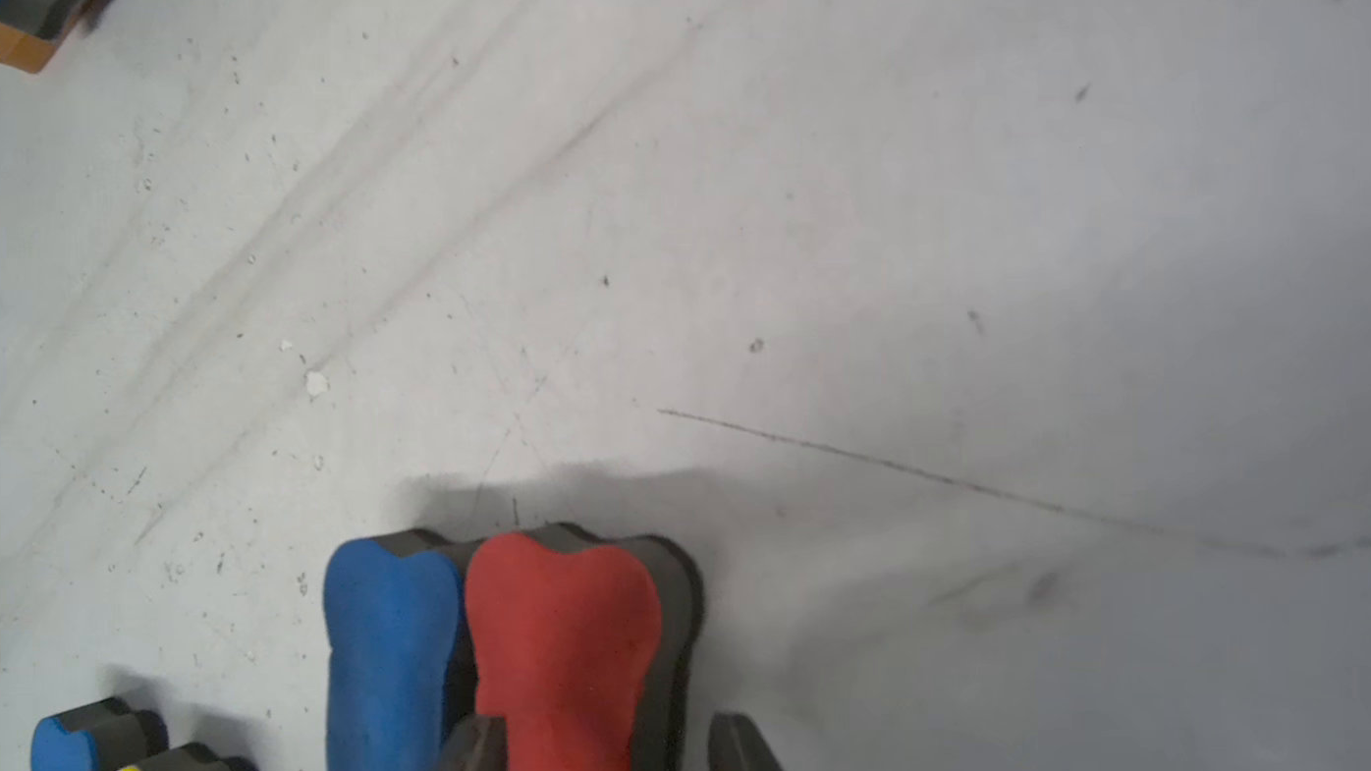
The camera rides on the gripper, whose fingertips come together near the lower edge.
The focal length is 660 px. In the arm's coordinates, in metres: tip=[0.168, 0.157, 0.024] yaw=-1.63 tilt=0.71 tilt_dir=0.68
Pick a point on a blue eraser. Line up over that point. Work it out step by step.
Blue eraser: pixel (397, 578)
Spot straight below the gripper: (609, 753)
Error right in the picture: about -0.037 m
Error up in the picture: about 0.020 m
Picture right, in the arm's axes = (cos(yaw), sin(yaw)) = (cos(-1.63), sin(-1.63)) = (-0.059, -0.998)
Picture up, in the arm's axes = (-sin(yaw), cos(yaw)) = (0.998, -0.059)
Move = error right * picture right + error up * picture up = -0.037 * (-0.059, -0.998) + 0.020 * (0.998, -0.059) = (0.022, 0.036) m
Target = tip + move = (0.168, 0.157) + (0.022, 0.036) = (0.190, 0.193) m
Distance to move = sqrt(0.022^2 + 0.036^2) = 0.042 m
Lined up before the move (within 0.02 m)? 0.042 >= 0.02, so no
